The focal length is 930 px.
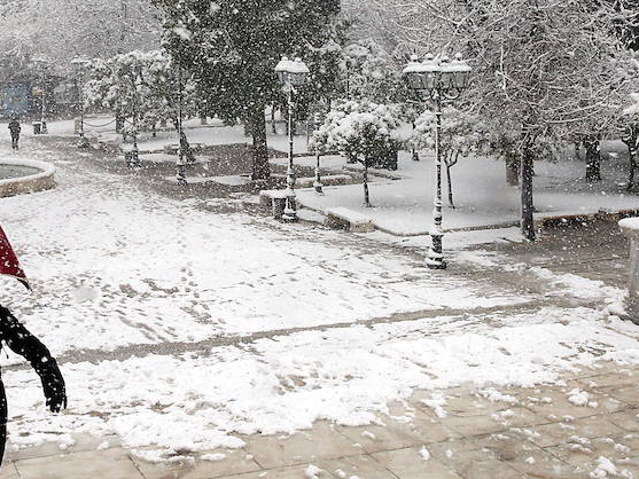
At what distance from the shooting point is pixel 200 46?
24329 millimetres

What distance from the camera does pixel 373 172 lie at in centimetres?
2793

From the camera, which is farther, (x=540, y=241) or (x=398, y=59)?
(x=398, y=59)

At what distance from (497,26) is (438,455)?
1413 centimetres

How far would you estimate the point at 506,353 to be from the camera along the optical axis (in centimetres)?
886

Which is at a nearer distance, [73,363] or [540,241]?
[73,363]

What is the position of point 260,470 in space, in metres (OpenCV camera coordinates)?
(-0.39, 1.50, 6.07)

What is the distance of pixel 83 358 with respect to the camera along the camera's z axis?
10.5m

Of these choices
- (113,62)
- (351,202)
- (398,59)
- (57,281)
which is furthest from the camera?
(113,62)

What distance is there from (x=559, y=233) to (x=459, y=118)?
3.10 meters

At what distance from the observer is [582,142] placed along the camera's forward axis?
2585 centimetres

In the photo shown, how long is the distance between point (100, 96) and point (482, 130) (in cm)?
1824

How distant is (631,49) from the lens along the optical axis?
76.0 ft

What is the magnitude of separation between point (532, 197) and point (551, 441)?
15328 mm

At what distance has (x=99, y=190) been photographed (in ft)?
81.9

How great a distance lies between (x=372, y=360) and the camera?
873 cm

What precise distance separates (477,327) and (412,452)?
5614mm

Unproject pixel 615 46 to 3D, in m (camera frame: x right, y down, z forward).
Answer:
(5.96, -3.97, 19.92)

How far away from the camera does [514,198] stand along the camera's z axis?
76.4 ft

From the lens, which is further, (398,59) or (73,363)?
(398,59)

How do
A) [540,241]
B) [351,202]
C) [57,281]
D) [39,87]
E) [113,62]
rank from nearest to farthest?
[57,281], [540,241], [351,202], [113,62], [39,87]

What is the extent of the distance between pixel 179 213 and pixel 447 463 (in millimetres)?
15763

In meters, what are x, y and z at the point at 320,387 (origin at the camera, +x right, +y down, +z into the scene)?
(-0.01, 1.25, 7.94)
